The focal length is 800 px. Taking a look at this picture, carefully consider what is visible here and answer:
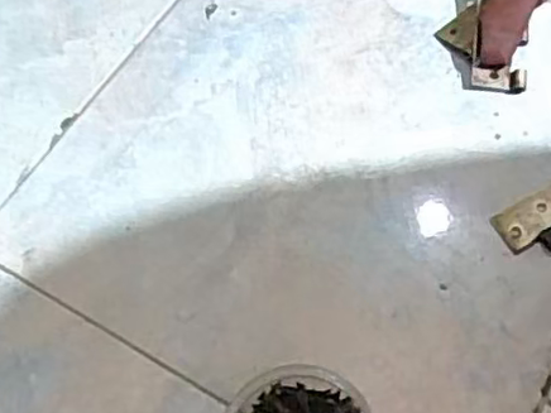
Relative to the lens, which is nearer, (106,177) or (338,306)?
(338,306)

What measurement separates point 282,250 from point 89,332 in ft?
0.452

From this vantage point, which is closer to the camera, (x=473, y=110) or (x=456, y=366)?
(x=456, y=366)

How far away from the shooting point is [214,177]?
0.593 m

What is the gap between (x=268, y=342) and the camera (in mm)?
524

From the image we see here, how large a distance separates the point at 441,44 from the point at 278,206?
18.8 centimetres

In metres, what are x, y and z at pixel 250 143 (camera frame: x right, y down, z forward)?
(-0.018, -0.048, 0.599)

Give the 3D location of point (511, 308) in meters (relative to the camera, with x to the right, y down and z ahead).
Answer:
(0.155, 0.067, 0.521)

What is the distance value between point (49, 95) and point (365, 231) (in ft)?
0.913

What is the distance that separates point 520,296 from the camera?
1.721ft

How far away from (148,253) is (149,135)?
97 mm

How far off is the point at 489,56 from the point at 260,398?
0.308m

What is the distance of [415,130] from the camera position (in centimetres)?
58.8

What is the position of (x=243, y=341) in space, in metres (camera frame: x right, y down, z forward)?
(-0.020, 0.086, 0.527)

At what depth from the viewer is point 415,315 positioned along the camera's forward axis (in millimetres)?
526

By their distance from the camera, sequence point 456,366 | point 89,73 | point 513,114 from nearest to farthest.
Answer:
point 456,366 < point 513,114 < point 89,73

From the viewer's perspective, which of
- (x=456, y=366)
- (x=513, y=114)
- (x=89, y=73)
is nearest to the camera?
(x=456, y=366)

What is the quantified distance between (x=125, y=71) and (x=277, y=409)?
30.5 cm

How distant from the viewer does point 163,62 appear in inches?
25.40

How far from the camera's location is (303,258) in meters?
0.550

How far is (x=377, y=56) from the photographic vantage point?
0.620 metres

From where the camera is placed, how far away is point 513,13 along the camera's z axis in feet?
1.959

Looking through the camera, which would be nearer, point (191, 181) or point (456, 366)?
point (456, 366)
